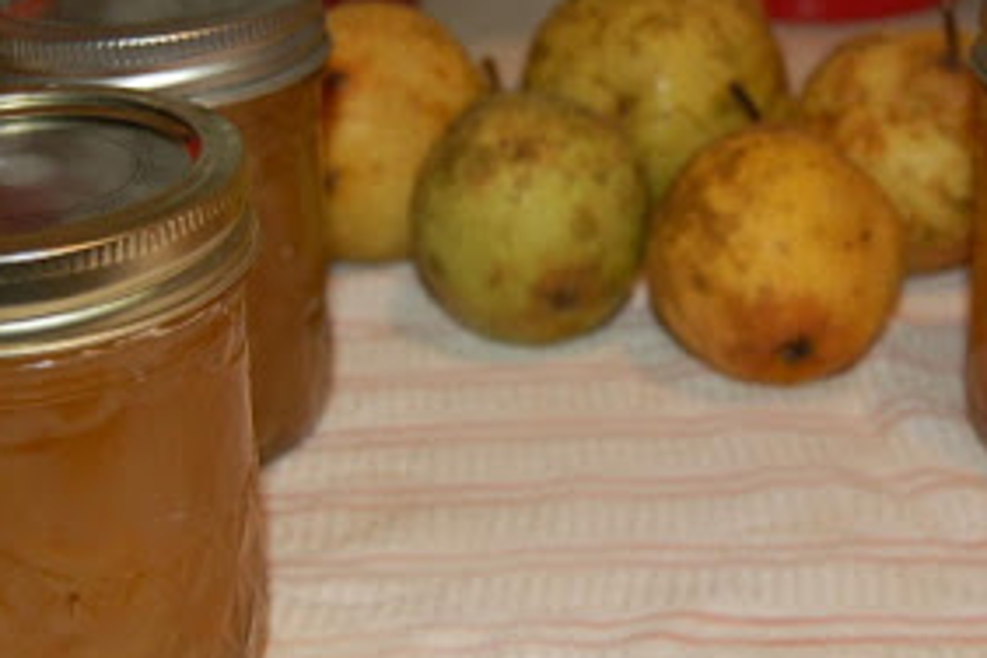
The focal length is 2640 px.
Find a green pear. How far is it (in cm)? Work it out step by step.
Position in the image: (663, 61)
Opposite edges: (533, 40), (785, 78)
Span in the image = √((785 − 533)² + (78 − 40)²) = 255 px
Physical span ≈ 5.8 cm
Depth = focal length × physical span ÷ span in the image = 2640 × 5.8 ÷ 255 = 60.0 cm
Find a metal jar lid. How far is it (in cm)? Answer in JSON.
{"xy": [19, 222], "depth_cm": 42.8}
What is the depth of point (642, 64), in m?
0.600
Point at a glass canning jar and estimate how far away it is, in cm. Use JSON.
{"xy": [50, 407], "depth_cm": 42.5}
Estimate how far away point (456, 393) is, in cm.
55.7
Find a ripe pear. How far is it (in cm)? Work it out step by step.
Position in the image: (775, 257)
Opposite edges: (701, 152), (848, 365)
Span in the image = √((848 − 701)² + (365 − 152)²) = 259 px
Physical span ≈ 5.3 cm
Depth = focal length × physical span ÷ span in the image = 2640 × 5.3 ÷ 259 = 54.0 cm
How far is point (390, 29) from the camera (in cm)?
60.9
